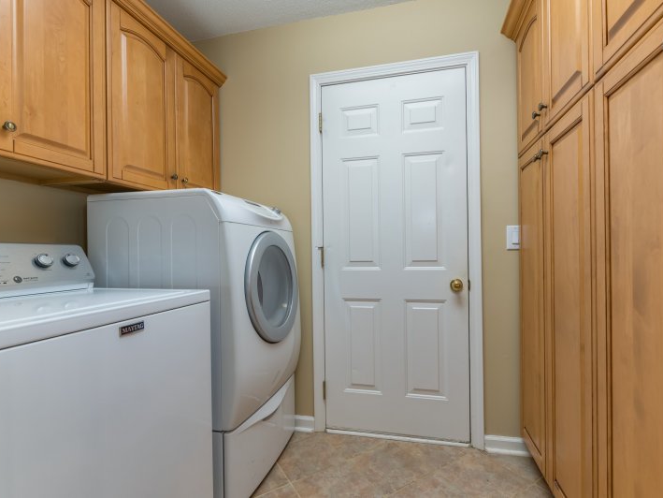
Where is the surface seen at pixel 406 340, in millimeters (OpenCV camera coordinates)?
(427, 517, 1843)

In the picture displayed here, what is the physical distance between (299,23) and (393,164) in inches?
41.7

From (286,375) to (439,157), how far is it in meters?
1.44

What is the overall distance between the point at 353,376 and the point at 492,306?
0.88 metres

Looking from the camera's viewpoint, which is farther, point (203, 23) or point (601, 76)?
point (203, 23)

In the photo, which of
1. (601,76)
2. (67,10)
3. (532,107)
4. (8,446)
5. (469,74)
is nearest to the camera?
(8,446)

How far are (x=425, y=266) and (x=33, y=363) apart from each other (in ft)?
5.24

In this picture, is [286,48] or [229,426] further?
[286,48]

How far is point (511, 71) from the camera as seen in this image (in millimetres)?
1691

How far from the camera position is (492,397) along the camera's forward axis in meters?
1.72

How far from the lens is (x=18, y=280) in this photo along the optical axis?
1.20 m

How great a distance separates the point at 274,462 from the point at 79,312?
129 centimetres

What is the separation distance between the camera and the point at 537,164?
138cm

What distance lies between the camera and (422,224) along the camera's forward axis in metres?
1.81

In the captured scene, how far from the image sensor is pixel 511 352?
5.56 ft

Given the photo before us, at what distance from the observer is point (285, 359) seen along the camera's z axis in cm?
165

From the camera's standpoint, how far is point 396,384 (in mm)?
1853

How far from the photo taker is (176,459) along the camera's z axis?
3.45 feet

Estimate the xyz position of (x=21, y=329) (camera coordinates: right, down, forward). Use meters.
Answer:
(-0.61, 0.16, 0.68)

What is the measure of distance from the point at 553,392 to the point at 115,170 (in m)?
1.97

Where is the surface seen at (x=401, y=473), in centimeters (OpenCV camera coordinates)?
(34, 108, 156)

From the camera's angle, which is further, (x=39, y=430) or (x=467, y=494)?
(x=467, y=494)

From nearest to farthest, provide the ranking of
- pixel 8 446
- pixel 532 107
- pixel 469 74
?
pixel 8 446 < pixel 532 107 < pixel 469 74
